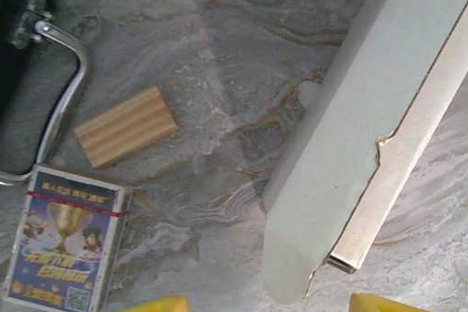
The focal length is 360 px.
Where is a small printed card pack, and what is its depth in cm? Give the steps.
Position in the image: (64, 242)
Opposite edges: (50, 311), (83, 177)
Apparent size = √((83 - 50)² + (311 - 177)²) = 138 px
True size ≈ 8.7 cm
Distance from the camera = focal length · true size / apparent size = 360 · 8.7 / 138 = 22.7 cm
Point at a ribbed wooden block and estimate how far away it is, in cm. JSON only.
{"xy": [127, 126], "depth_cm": 22.8}
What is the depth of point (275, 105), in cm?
24.2
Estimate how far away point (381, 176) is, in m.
0.104
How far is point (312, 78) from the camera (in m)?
0.242
